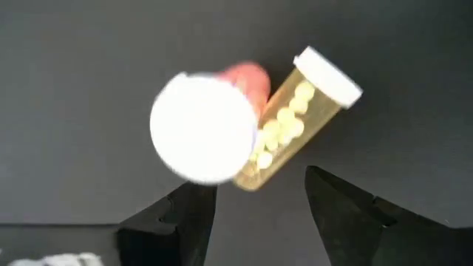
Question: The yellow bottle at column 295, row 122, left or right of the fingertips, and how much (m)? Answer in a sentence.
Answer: Measured left/right from the fingertips, the yellow bottle at column 295, row 122 sits 0.013m to the right.

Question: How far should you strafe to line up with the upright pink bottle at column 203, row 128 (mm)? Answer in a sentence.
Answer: The lateral move that lines the hand up with the upright pink bottle at column 203, row 128 is 19mm to the left.

